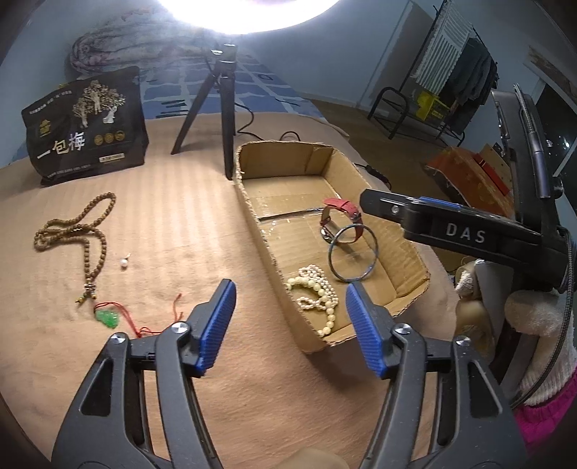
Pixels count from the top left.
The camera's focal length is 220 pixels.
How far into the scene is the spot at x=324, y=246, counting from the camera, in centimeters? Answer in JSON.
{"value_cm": 28.6}
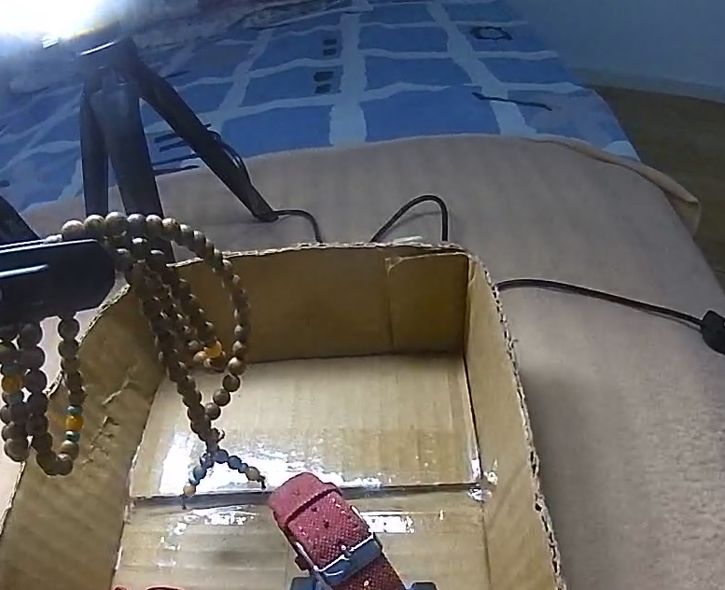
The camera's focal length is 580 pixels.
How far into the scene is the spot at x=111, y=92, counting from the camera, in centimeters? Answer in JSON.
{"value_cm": 26.5}
